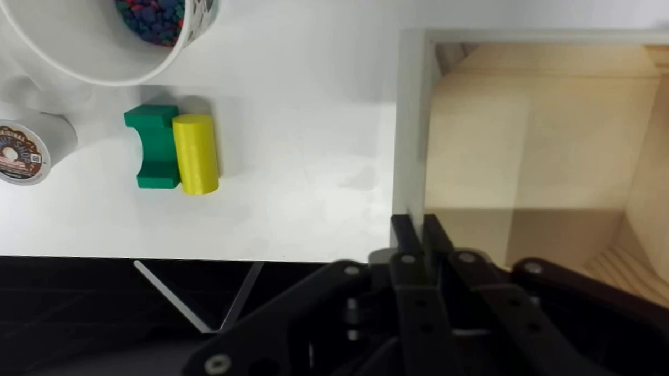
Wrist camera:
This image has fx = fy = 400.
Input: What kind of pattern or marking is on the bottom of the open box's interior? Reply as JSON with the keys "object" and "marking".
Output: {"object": "open box interior", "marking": "wood grain"}
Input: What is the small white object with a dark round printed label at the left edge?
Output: It looks like a single-serve coffee pod.
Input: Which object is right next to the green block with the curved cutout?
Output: the yellow cylinder
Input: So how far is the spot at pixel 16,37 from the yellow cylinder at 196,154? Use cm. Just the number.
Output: 13
